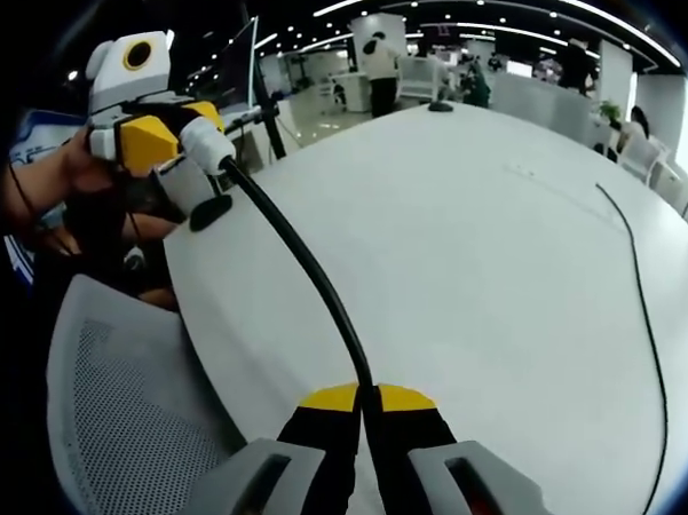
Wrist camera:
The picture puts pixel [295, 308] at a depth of 25 centimetres.
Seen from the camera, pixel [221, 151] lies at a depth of 9 centimetres.
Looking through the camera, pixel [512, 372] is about 15 centimetres away.
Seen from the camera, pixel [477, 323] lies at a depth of 19 centimetres.
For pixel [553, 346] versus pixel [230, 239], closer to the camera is pixel [553, 346].
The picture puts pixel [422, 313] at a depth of 22 centimetres.
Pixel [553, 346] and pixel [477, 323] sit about 9 centimetres from each other.
